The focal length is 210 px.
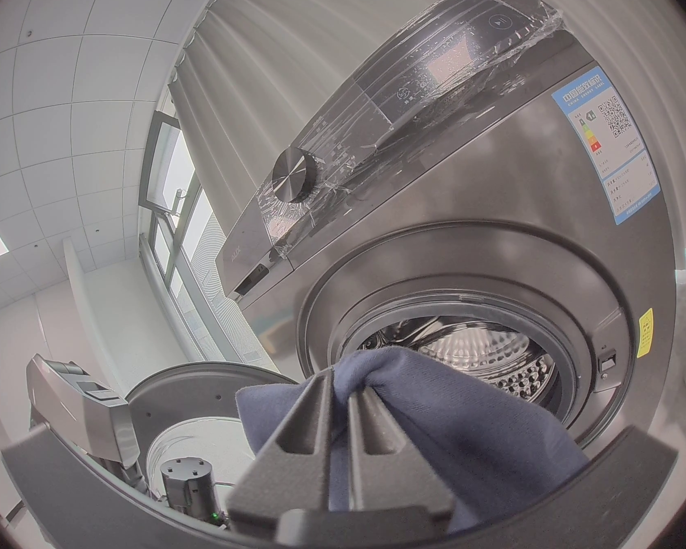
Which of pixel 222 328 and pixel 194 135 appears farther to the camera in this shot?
pixel 222 328

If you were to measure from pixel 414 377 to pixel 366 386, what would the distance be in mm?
19

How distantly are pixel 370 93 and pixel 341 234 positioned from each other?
0.140 meters

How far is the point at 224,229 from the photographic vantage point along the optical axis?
3.889ft

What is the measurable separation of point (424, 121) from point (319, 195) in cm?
11.9

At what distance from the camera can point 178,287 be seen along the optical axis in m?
2.739

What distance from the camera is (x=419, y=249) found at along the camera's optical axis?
0.192m

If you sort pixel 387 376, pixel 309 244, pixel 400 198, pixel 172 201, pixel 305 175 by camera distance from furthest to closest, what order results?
1. pixel 172 201
2. pixel 309 244
3. pixel 305 175
4. pixel 400 198
5. pixel 387 376

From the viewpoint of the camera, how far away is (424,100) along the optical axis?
12.8cm

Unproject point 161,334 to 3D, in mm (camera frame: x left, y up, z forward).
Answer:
(2978, -1043, 2726)

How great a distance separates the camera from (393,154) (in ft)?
0.527

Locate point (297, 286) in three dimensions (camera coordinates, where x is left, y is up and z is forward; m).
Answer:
(0.062, -0.017, 0.285)

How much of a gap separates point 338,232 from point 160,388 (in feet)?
1.198

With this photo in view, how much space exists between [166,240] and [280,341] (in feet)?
10.118

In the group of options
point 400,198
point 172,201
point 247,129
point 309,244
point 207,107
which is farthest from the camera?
point 172,201

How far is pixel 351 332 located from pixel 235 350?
2779mm

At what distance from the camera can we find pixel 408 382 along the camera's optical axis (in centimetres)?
7.6

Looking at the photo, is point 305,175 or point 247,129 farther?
point 247,129

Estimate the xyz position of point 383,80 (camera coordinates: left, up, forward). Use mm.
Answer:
(-37, 169, 140)

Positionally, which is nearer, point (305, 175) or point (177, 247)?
point (305, 175)

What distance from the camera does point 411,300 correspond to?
0.693 ft

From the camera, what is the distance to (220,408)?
272mm

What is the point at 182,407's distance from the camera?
0.250m
